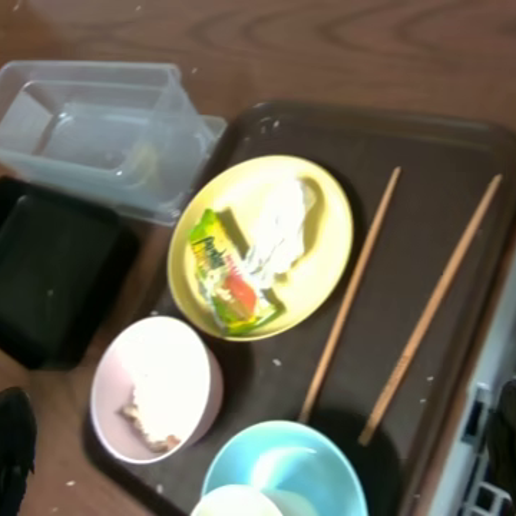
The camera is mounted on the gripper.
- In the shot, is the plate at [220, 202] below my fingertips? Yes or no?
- No.
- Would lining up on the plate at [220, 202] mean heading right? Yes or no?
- No
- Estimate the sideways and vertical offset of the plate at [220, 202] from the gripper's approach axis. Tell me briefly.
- Go 39 millimetres left and 80 millimetres down.
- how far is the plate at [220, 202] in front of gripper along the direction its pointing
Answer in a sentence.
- To be level with the plate at [220, 202], the gripper must still advance 392 millimetres.
